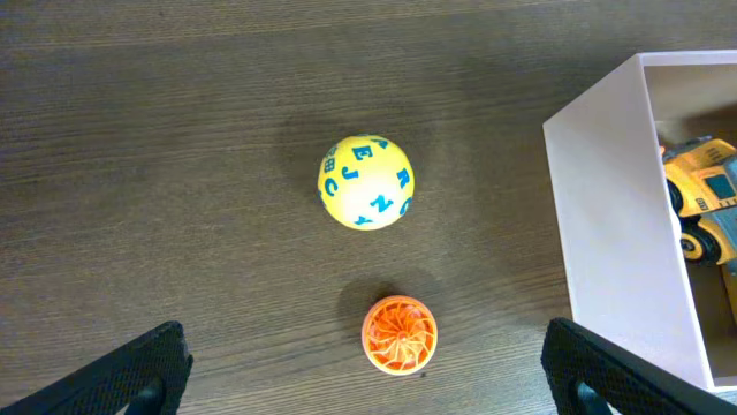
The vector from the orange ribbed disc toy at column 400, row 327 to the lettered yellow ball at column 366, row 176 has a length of 104 millimeters.
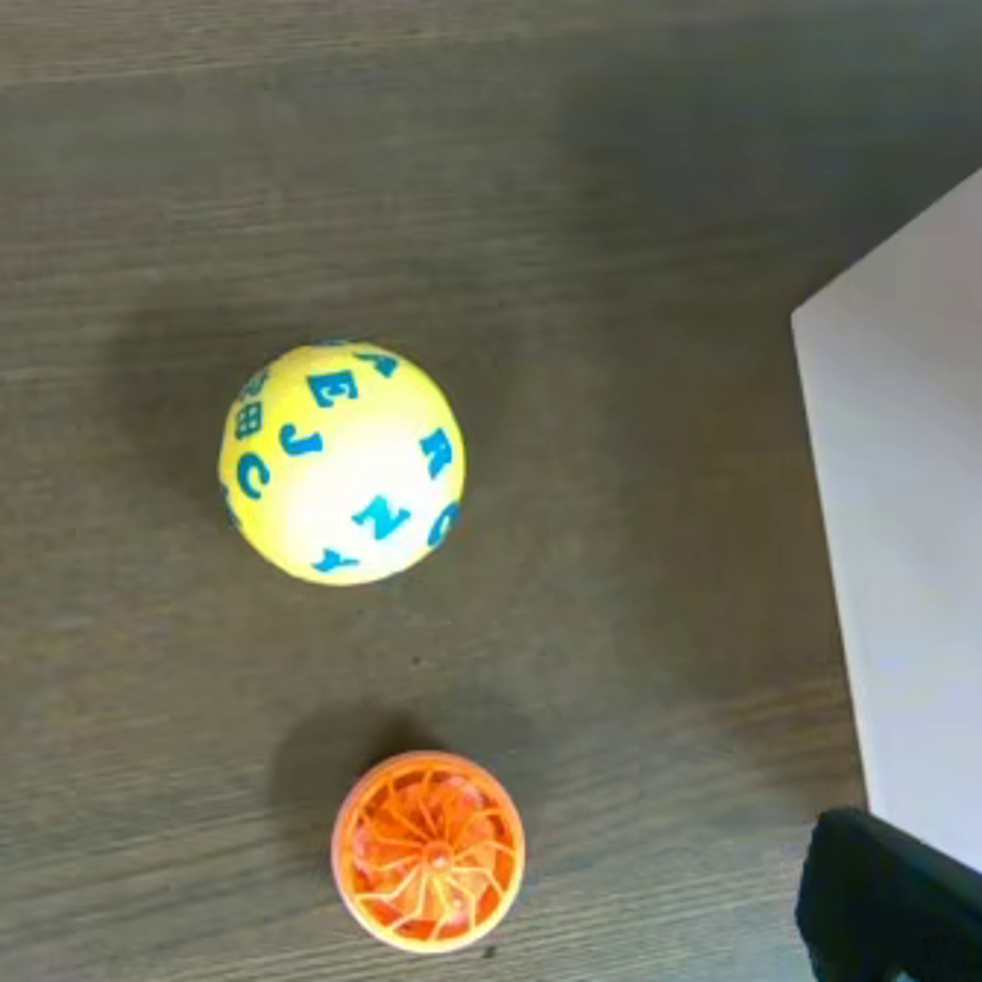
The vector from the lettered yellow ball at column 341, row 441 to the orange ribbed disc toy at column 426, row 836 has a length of 106 millimeters.
